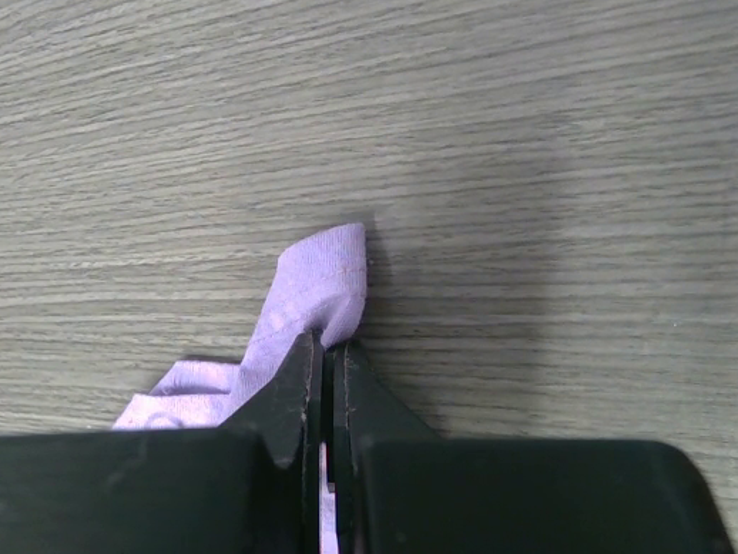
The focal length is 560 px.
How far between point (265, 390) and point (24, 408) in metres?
0.148

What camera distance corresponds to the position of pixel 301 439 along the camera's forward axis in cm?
7.7

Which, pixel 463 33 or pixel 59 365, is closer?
pixel 463 33

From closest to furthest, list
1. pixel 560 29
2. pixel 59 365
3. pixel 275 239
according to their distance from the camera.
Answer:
pixel 560 29, pixel 275 239, pixel 59 365

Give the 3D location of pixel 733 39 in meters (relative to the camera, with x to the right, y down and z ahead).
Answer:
(0.073, -0.048, 0.115)

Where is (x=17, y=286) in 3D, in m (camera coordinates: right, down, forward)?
(-0.125, 0.004, 0.191)

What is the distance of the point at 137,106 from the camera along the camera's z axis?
165 millimetres

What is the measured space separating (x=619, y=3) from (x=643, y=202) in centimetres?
4.3

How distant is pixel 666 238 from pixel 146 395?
0.482ft

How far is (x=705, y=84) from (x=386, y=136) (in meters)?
0.069

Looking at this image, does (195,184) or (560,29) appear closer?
(560,29)

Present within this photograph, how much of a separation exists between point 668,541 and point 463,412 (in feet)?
0.370

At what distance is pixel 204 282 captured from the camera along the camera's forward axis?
0.164m

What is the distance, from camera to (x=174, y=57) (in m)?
0.158

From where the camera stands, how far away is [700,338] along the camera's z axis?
4.83 inches

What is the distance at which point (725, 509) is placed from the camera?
0.125 meters

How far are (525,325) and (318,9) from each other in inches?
3.74

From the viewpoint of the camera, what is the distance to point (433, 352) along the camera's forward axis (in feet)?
0.468

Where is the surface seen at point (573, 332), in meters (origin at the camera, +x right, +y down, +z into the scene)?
(0.047, 0.013, 0.131)

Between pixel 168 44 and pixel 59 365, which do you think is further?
pixel 59 365

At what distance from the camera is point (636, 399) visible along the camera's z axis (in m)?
0.128

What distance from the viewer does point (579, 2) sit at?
0.403 ft

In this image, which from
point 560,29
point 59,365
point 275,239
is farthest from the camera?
point 59,365
